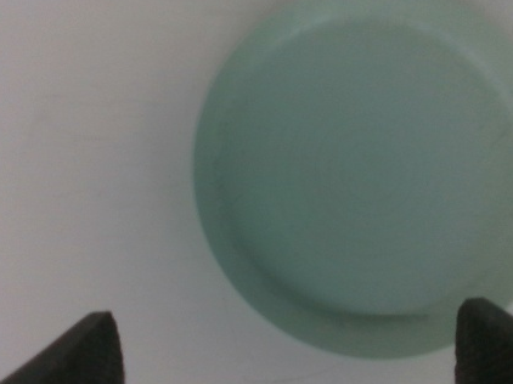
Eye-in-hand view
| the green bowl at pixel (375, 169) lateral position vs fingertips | Right by 1.9 in |
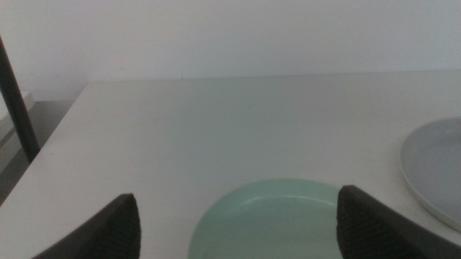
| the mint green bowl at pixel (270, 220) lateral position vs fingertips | Right by 1.4 in |
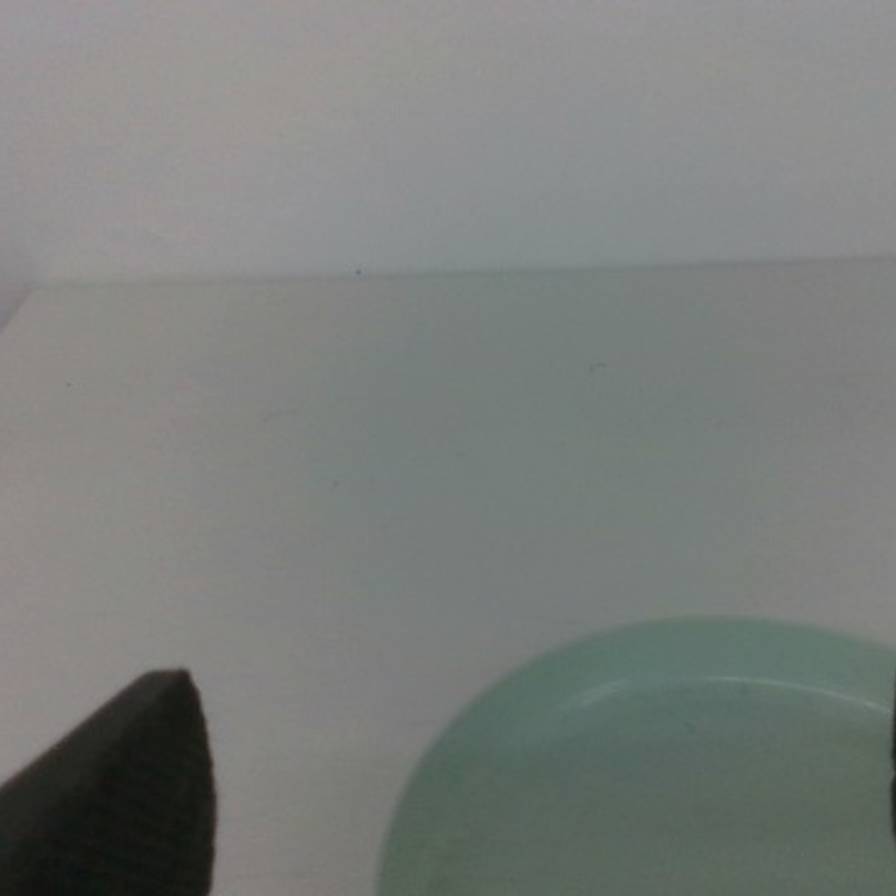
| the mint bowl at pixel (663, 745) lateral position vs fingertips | Right by 1.4 in |
